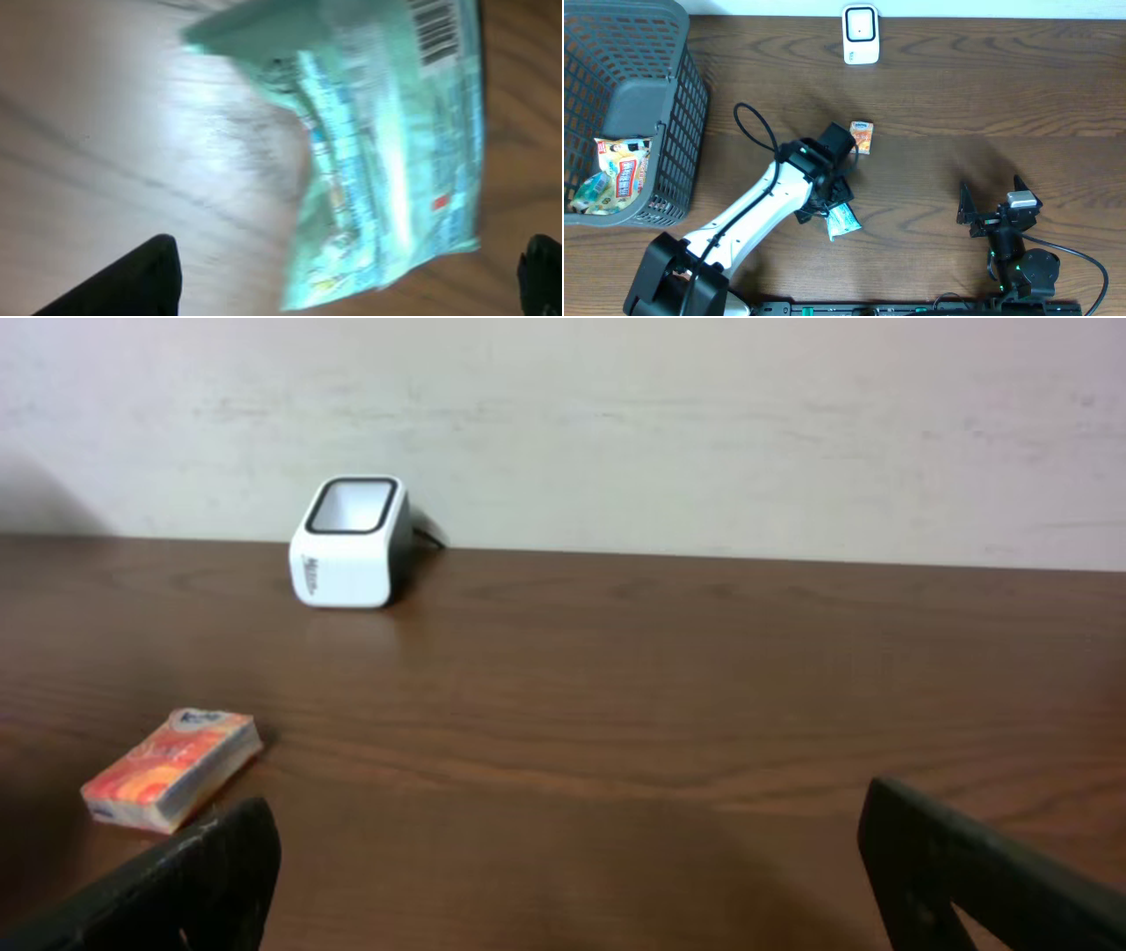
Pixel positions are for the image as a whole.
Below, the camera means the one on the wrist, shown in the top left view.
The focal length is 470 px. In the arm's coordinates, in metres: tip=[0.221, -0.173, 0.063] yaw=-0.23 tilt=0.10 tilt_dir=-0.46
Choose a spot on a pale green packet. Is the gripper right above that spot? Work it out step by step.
Pale green packet: at (377, 149)
Where the gripper would land: (332, 191)
Offset right in the image ~ 0.012 m
Offset up in the image ~ 0.011 m
Image right, in the arm's axes = (cos(yaw), sin(yaw)) = (cos(-0.23), sin(-0.23)) = (0.974, -0.228)
Image up, in the arm's axes = (-sin(yaw), cos(yaw)) = (0.228, 0.974)
Move = offset right * image right + offset up * image up = 0.012 * (0.974, -0.228) + 0.011 * (0.228, 0.974) = (0.014, 0.008) m
Goal = tip + move = (0.221, -0.173) + (0.014, 0.008) = (0.235, -0.165) m
Length of the move = sqrt(0.014**2 + 0.008**2) = 0.016 m
Lined up (within 0.02 m)? 0.016 < 0.02, so yes
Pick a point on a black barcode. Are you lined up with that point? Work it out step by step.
Black barcode: at (436, 16)
Where the gripper would land: (332, 191)
Offset right in the image ~ 0.026 m
Offset up in the image ~ 0.040 m
Image right, in the arm's axes = (cos(yaw), sin(yaw)) = (cos(-0.23), sin(-0.23)) = (0.974, -0.228)
Image up, in the arm's axes = (-sin(yaw), cos(yaw)) = (0.228, 0.974)
Move = offset right * image right + offset up * image up = 0.026 * (0.974, -0.228) + 0.040 * (0.228, 0.974) = (0.034, 0.033) m
Goal = tip + move = (0.221, -0.173) + (0.034, 0.033) = (0.255, -0.140) m
Length of the move = sqrt(0.034**2 + 0.033**2) = 0.047 m
Lined up (within 0.02 m)? 0.047 >= 0.02, so no
